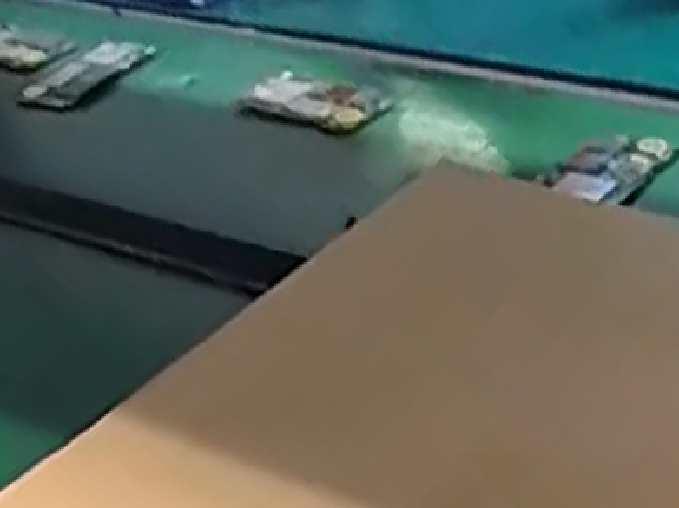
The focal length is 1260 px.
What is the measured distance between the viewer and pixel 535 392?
59.5 cm

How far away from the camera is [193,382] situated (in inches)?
24.63

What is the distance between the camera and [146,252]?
114.5 cm

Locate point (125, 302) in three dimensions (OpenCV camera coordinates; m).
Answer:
(-0.192, 0.047, 1.195)

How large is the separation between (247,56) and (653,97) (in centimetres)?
38.4

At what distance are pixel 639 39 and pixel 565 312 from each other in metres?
0.63

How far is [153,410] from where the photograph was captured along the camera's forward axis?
2.054 feet

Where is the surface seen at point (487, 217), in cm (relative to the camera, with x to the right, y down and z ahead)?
(7.1, -1.7, 60.0)

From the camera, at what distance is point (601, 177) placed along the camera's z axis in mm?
854

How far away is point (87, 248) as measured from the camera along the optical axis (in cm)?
114.5

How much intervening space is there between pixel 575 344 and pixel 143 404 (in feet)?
0.69

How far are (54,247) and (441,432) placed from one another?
0.64 metres

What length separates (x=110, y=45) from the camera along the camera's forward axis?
3.775ft

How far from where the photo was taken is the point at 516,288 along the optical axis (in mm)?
599

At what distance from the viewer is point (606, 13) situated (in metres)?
1.17

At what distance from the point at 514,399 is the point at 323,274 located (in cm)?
11.7

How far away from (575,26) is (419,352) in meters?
0.67

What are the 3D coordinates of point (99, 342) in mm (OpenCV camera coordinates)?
(-224, 86, 1239)
